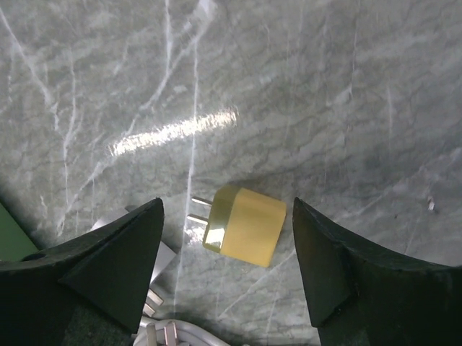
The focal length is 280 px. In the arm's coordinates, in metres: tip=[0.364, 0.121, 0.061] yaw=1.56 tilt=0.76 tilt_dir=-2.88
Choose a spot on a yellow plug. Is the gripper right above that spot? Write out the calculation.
Yellow plug: at (244, 223)
Spot straight below the gripper: (238, 195)
Gap right in the picture ≈ 0.005 m
Gap up in the picture ≈ -0.016 m
Picture right, in the arm's axes = (cos(yaw), sin(yaw)) = (cos(1.56), sin(1.56)) = (0.011, 1.000)
Picture up, in the arm's axes = (-sin(yaw), cos(yaw)) = (-1.000, 0.011)
Move = gap right · picture right + gap up · picture up = 0.005 · (0.011, 1.000) + (-0.016) · (-1.000, 0.011) = (0.016, 0.005) m
Target = tip + move = (0.364, 0.121) + (0.016, 0.005) = (0.380, 0.126) m
Distance to move = √(0.016² + 0.005²) = 0.017 m
Lined up (within 0.02 m)? 0.017 < 0.02, so yes
